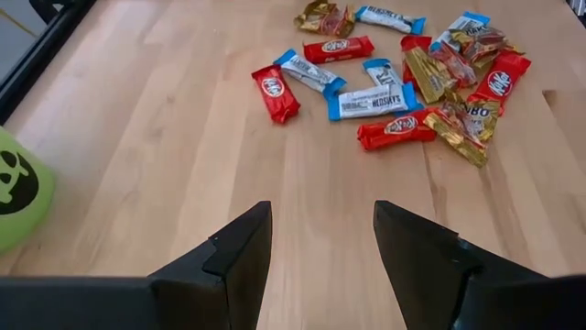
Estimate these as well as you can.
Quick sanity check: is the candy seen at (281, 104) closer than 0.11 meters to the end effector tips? no
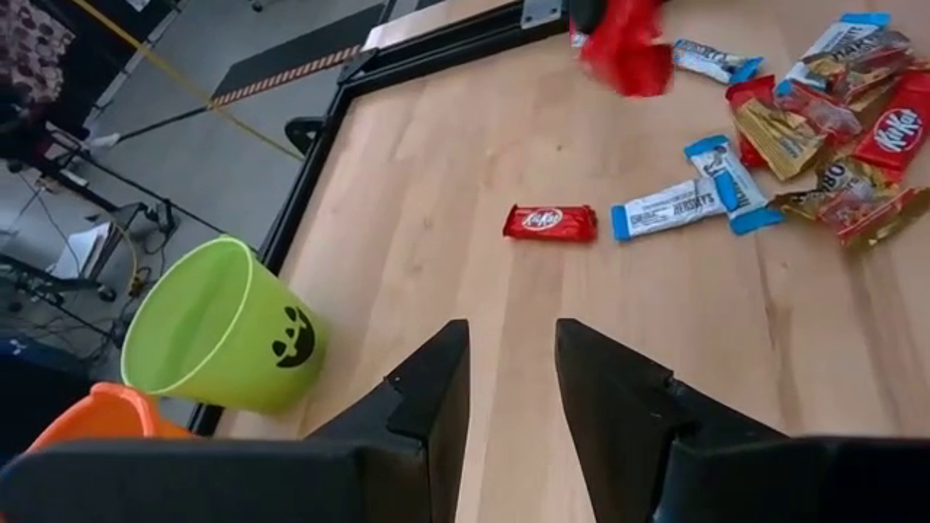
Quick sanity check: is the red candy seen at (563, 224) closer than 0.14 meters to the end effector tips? no
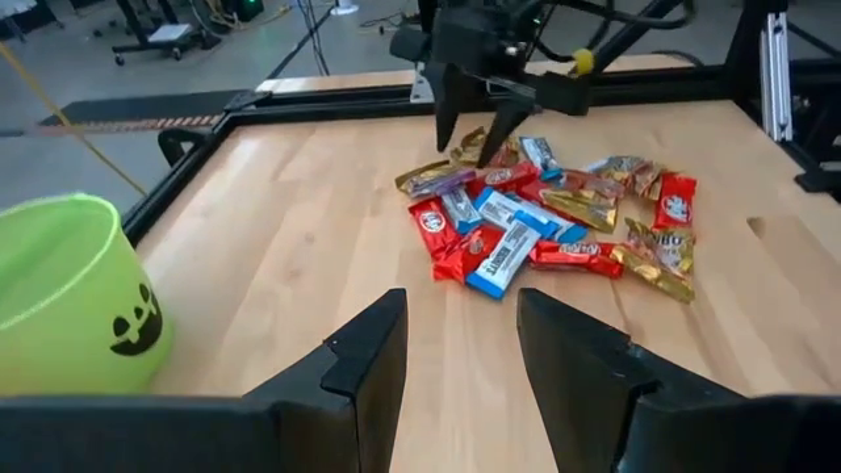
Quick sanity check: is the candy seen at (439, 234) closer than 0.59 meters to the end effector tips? yes
